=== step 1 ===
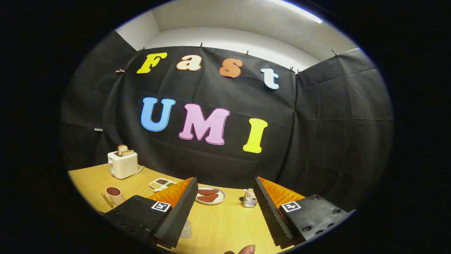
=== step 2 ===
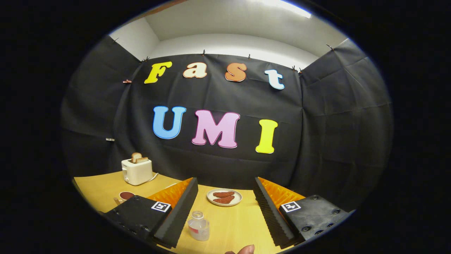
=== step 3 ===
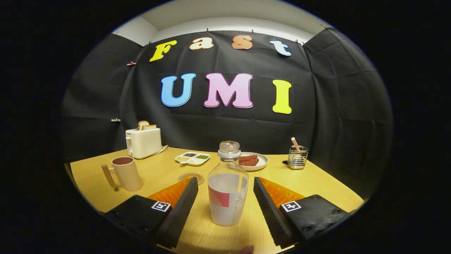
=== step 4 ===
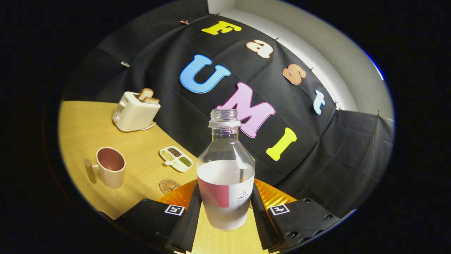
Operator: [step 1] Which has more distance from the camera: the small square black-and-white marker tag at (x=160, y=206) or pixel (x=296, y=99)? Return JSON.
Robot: {"value": "pixel (x=296, y=99)"}
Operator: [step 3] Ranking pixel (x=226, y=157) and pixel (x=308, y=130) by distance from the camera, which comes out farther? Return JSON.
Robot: {"value": "pixel (x=308, y=130)"}
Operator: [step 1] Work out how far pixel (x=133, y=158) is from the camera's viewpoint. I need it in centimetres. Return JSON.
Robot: {"value_cm": 55.1}
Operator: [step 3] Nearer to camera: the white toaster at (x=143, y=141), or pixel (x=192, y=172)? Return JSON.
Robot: {"value": "pixel (x=192, y=172)"}
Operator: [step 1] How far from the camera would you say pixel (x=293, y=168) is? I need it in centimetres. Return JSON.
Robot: {"value_cm": 81.5}
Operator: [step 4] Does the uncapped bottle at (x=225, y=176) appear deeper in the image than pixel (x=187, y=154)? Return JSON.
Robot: {"value": false}
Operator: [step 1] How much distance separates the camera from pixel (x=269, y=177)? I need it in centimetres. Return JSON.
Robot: {"value_cm": 89.9}
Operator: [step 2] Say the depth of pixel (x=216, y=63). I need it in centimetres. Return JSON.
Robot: {"value_cm": 94.2}
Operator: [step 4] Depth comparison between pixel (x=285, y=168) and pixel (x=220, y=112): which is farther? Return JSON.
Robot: {"value": "pixel (x=285, y=168)"}
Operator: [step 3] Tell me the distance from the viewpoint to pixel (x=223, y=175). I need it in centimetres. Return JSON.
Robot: {"value_cm": 13.5}
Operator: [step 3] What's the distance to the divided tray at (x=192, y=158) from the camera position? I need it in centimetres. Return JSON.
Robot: {"value_cm": 50.2}
